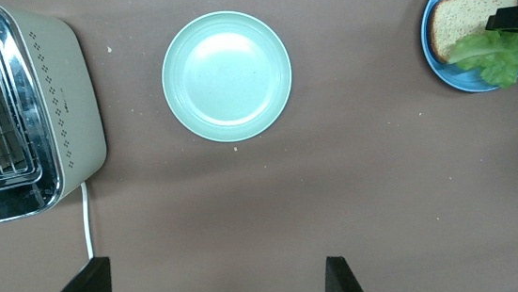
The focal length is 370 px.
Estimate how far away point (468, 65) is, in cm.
56.9
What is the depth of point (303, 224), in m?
0.631
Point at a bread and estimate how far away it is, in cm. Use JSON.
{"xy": [460, 14], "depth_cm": 56.2}
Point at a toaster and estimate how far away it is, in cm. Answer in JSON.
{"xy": [12, 63], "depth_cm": 39.1}
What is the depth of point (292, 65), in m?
0.584
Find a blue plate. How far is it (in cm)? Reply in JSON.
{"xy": [226, 68], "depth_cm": 57.3}
